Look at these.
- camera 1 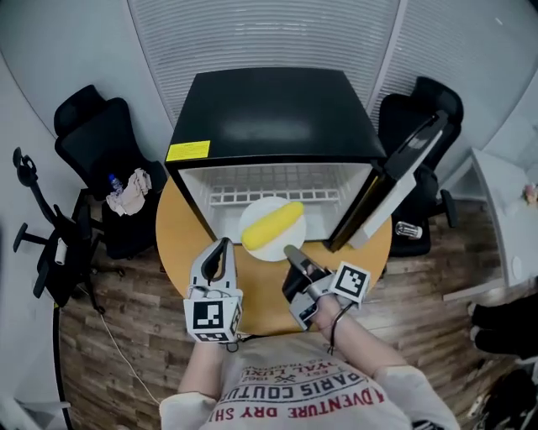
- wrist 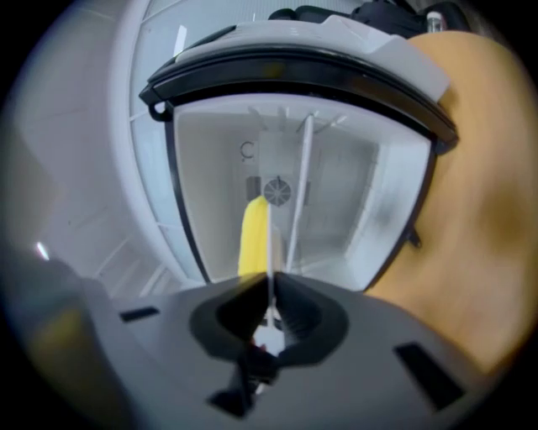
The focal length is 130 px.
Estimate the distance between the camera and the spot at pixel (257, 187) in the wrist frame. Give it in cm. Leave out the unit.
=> 37.5
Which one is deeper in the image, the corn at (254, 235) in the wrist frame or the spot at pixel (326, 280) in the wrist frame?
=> spot at pixel (326, 280) in the wrist frame
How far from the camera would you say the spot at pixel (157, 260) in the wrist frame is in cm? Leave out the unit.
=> 158.7
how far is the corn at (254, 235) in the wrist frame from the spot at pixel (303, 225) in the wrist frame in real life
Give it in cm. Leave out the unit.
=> 30.0
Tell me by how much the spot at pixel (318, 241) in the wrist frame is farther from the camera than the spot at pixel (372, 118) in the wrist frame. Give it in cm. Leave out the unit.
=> 31.2
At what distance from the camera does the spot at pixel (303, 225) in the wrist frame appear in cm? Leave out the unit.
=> 41.4
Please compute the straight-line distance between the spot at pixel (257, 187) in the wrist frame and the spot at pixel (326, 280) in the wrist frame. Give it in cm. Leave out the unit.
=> 32.3
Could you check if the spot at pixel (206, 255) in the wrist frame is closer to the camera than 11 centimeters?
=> no
